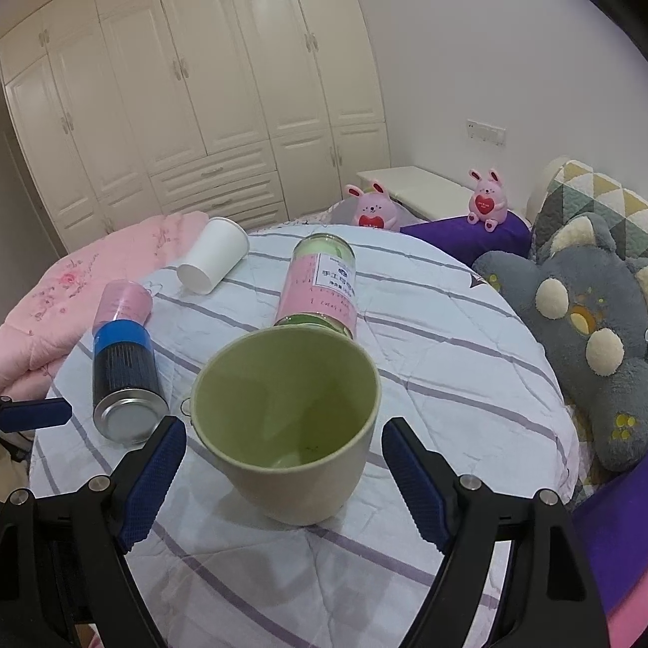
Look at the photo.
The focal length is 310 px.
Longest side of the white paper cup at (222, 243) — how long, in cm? 10.5 centimeters.
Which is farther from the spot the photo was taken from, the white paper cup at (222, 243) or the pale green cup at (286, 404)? The white paper cup.
